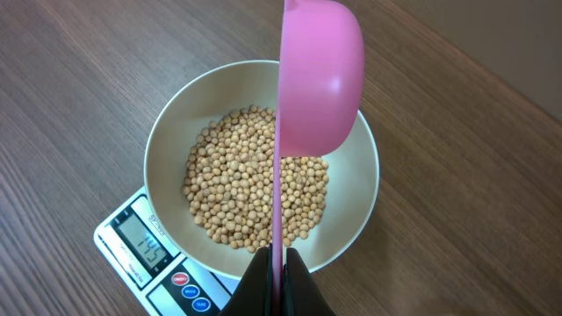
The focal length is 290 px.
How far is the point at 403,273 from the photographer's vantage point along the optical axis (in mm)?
282

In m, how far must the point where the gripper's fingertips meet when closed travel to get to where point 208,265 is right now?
0.10

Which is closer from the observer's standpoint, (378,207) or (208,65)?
(378,207)

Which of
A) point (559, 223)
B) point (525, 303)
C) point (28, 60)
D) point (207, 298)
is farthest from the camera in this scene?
point (28, 60)

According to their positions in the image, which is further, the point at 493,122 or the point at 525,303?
the point at 493,122

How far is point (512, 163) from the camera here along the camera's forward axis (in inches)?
13.21

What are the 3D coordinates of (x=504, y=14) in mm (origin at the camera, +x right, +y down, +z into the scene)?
(334, -211, 416)

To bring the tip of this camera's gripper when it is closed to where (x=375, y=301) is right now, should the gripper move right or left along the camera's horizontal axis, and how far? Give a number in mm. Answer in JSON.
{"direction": "right", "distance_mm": 93}

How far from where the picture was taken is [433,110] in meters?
0.35

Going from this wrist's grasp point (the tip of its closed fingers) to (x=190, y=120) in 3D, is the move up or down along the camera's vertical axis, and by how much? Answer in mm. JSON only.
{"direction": "up", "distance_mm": 66}

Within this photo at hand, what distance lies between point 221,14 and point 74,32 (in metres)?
0.19

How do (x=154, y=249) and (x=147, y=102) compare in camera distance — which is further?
(x=147, y=102)

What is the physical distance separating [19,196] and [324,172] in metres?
0.30

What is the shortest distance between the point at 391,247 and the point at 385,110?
162mm

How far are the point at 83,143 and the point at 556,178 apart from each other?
0.54 metres

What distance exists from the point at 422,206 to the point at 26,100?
0.46m

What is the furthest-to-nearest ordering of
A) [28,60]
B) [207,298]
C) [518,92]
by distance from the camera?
[518,92]
[28,60]
[207,298]

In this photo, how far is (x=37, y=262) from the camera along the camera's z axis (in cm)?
26.0

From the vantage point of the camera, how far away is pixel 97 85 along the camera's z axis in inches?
13.01

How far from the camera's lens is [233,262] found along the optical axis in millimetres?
204

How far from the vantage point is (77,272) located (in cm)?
26.0

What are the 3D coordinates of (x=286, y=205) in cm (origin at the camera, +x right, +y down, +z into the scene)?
(0.7, 4.2, 24.6)

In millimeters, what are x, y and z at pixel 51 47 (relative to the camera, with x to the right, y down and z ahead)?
(-277, -134, 344)

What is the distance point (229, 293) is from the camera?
9.61 inches

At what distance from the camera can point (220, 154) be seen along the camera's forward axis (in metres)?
0.25

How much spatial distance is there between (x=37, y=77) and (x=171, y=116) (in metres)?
0.23

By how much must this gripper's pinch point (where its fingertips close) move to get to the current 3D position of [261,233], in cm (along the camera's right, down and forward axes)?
(-1.4, 2.9, 14.2)
